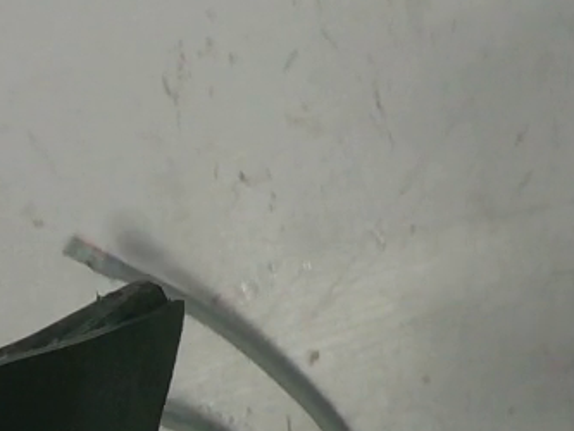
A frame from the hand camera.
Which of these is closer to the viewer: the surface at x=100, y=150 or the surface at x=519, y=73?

The surface at x=519, y=73.

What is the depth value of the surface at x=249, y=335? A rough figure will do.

0.29m.

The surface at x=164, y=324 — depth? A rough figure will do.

0.15m.

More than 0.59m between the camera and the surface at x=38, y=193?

No.

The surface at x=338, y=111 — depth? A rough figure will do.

0.29m.

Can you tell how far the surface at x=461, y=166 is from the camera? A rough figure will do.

0.27m.

